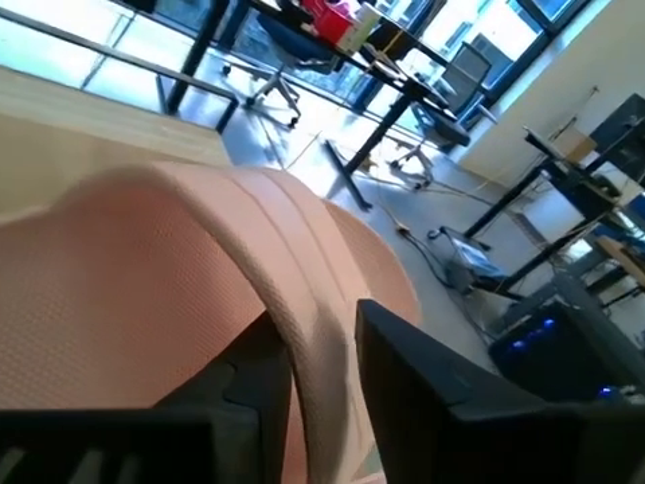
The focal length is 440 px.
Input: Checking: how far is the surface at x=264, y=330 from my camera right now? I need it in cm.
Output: 8.5 cm
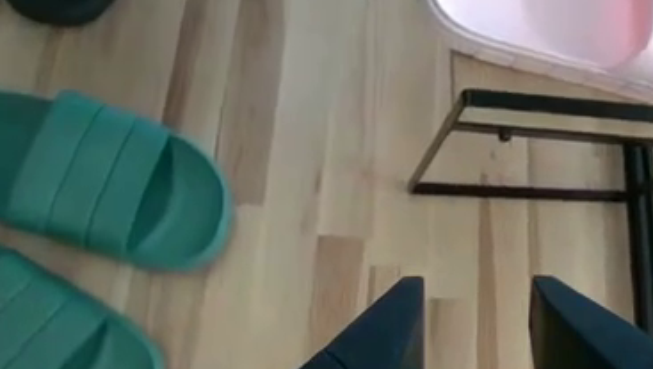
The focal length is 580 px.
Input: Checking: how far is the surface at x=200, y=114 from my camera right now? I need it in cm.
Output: 49.8 cm
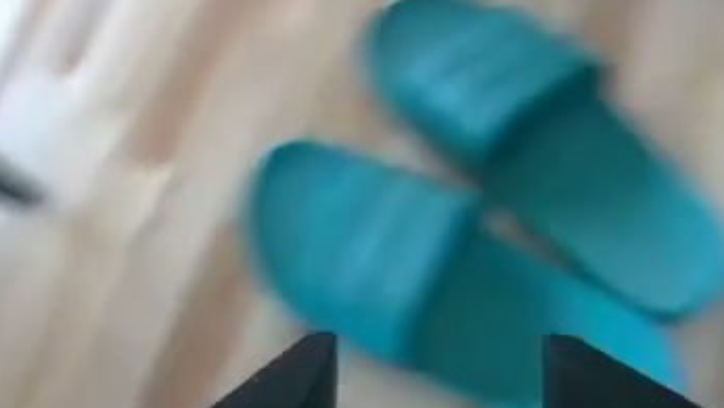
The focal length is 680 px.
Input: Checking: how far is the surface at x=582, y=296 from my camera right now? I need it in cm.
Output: 36.2 cm
